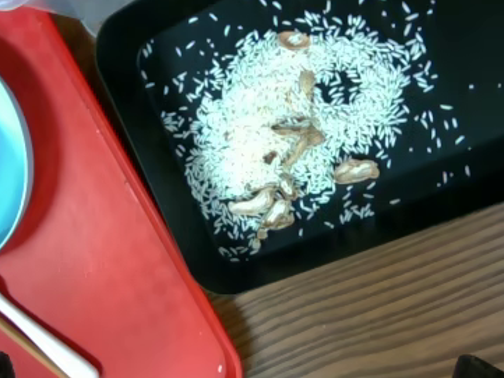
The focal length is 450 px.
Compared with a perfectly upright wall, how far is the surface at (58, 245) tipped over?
90 degrees

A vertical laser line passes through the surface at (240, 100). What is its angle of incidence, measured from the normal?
10 degrees

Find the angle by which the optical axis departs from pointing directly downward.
13 degrees

